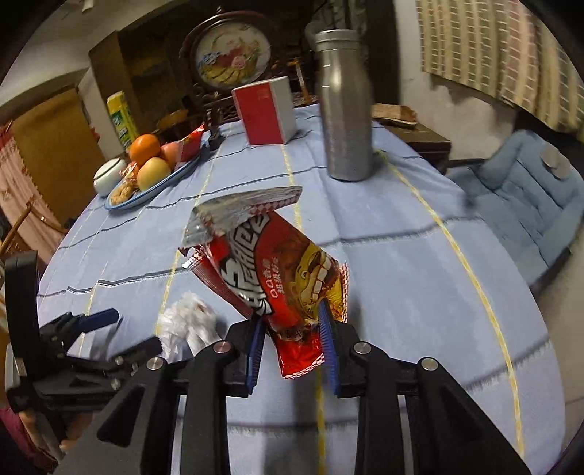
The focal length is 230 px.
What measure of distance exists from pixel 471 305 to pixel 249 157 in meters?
0.44

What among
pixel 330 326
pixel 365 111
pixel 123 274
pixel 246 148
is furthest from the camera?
pixel 246 148

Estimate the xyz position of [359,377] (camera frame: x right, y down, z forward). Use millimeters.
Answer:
(22, 43, 64)

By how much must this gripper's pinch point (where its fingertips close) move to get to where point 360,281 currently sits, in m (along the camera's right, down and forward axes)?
(0.058, -0.008, 0.063)

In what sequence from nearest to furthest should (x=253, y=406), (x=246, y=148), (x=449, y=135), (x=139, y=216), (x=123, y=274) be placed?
(x=253, y=406)
(x=123, y=274)
(x=139, y=216)
(x=246, y=148)
(x=449, y=135)

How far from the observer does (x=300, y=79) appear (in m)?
1.06

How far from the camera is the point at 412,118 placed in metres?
1.09

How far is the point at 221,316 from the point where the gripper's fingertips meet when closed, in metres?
0.10

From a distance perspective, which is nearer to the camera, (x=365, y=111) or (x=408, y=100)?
(x=365, y=111)

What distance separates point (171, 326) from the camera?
152 millimetres

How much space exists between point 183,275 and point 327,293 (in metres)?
0.18

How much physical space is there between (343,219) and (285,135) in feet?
0.93

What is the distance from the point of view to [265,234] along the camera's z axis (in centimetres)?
10.4

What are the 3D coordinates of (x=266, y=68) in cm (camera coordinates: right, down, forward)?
(-6.8, -44.8, 42.2)

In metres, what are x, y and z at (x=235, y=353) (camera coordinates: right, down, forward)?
(-0.021, 0.039, 0.075)

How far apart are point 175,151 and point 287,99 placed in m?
0.28

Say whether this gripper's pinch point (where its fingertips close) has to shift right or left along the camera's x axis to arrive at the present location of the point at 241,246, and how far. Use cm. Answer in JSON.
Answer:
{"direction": "left", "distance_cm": 2.3}

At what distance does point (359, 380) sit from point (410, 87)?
1.75 m

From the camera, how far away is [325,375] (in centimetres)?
14.3

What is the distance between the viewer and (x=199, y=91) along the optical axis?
43.4 cm

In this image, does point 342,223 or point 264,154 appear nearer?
point 342,223

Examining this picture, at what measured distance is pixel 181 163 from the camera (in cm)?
42.7

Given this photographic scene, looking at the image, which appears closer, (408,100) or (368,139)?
(368,139)

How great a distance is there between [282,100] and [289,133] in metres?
0.08

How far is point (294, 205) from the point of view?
0.929 ft

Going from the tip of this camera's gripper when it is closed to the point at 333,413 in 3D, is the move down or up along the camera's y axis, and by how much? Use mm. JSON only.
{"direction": "down", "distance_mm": 76}

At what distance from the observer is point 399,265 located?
0.635 ft
